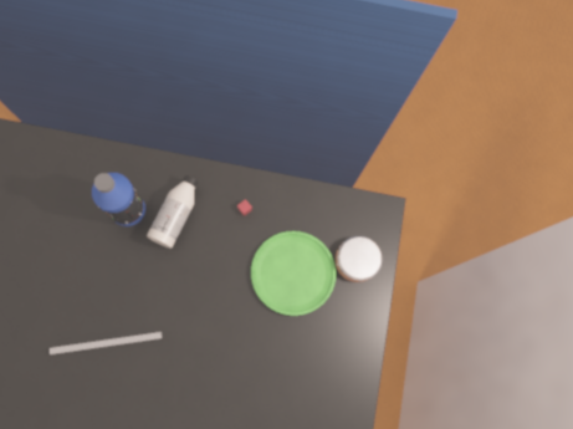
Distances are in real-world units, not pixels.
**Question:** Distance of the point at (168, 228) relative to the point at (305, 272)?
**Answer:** about 27.2 centimetres

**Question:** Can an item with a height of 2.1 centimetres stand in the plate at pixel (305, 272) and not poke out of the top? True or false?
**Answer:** false

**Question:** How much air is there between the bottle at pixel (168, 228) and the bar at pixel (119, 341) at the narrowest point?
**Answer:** about 15.8 centimetres

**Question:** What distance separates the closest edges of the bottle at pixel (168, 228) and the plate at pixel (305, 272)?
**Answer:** about 14.9 centimetres

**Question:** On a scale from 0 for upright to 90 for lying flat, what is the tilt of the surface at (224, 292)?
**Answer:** about 90°

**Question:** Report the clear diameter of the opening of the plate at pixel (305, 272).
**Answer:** about 15.2 centimetres

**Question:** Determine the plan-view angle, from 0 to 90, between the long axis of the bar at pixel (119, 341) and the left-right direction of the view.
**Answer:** about 9°

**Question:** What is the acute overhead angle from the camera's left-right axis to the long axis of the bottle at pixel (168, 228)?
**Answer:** about 66°

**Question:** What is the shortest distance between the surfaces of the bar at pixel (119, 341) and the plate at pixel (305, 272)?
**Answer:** about 19.1 centimetres

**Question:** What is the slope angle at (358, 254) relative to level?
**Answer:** about 0°

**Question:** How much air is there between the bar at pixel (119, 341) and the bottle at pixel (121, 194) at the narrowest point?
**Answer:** about 21.2 centimetres

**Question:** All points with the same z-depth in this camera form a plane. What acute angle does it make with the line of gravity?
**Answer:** about 74°

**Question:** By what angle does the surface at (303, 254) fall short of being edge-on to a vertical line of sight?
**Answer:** about 90°

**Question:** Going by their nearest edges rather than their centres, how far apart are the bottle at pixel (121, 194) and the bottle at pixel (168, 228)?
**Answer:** about 3.3 centimetres

